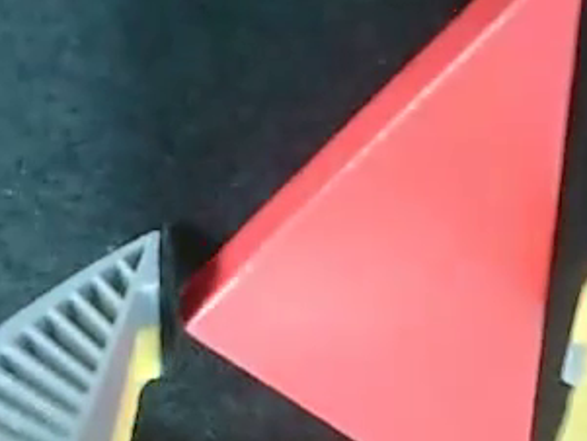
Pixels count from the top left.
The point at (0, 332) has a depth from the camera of 10.1 cm.
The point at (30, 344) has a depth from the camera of 10.2 cm.
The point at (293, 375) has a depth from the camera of 12.2 cm.
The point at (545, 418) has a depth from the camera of 14.1 cm.
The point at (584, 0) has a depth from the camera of 10.6 cm.
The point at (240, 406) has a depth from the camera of 13.4 cm.
